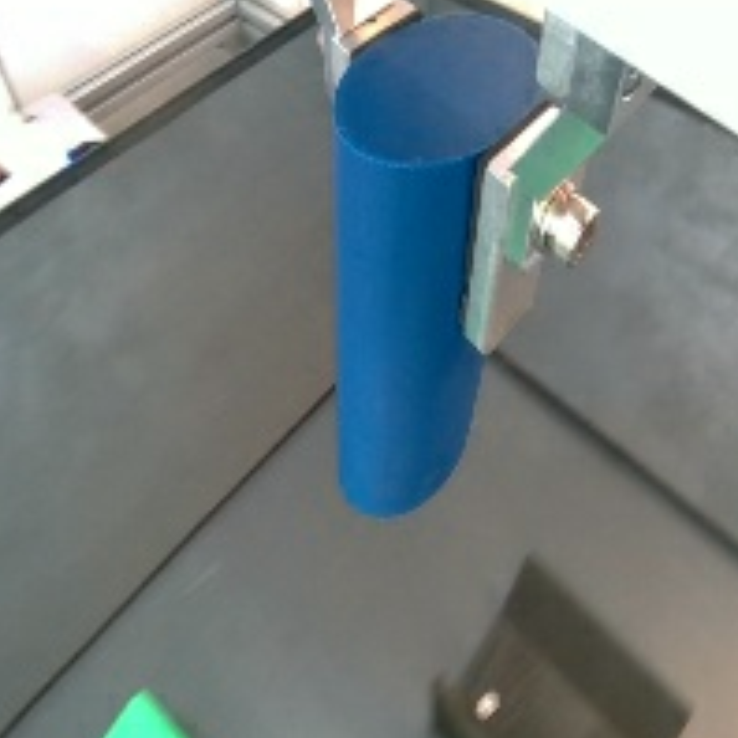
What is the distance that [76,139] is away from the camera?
2.367 ft

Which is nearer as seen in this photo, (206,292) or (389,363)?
(389,363)

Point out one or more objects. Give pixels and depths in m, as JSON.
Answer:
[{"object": "dark L-shaped fixture", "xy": [557, 721], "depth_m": 0.374}]

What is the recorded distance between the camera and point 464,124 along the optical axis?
0.382ft

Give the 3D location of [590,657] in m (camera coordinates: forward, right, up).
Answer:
(0.375, 0.145, -0.142)

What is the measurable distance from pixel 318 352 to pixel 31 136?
0.35 meters

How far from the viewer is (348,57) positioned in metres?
0.13

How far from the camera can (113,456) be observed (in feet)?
1.43

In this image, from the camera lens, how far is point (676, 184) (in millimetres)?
447

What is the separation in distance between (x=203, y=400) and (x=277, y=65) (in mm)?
222

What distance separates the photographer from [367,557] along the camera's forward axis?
448mm

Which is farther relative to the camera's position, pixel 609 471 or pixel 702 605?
pixel 609 471

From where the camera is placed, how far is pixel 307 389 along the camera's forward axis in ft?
1.68

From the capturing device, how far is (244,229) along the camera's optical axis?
0.49 meters

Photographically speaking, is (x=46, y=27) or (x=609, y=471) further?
(x=46, y=27)

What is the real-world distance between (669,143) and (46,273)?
18.63 inches

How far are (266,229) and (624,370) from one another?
0.31 meters

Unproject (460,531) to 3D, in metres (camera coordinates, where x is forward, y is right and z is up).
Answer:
(0.453, 0.071, -0.095)
